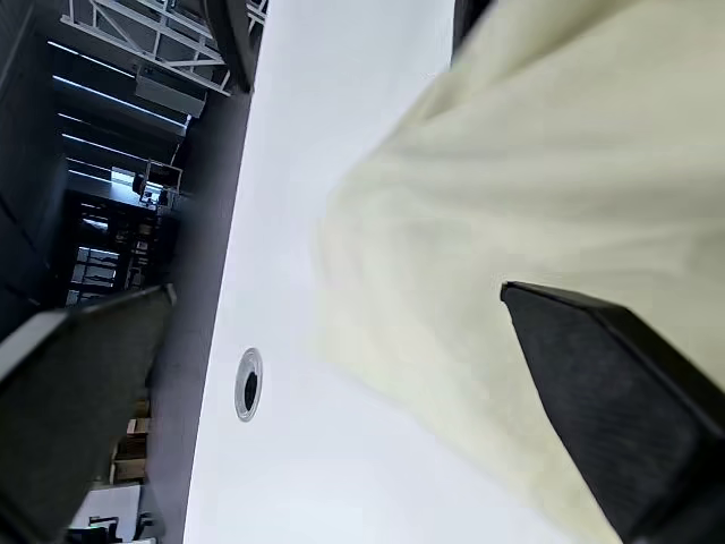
- How far into the scene is the spot at (679, 330), counting from the camera? I need it in centimetres.
- 9.8cm
- Say the depth of the spot at (551, 390). I need it in centimetres.
- 8.0cm
- Is the gap between the camera and the spot at (401, 372) smaller than 10cm?
- no
- Report the depth value at the spot at (331, 404). I need it in centimetres.
- 23.5cm
- camera to the spot at (222, 355) distance pls
I need it in centimetres.
- 43.2cm
- Calculate the distance from the spot at (401, 372) to the spot at (361, 337). I need it in centimetres.
- 4.2cm
- Need depth of the spot at (361, 337) from the camera. I need it in centimetres.
- 22.0cm
- Depth to the spot at (441, 428), please. I need it in centimetres.
- 16.0cm
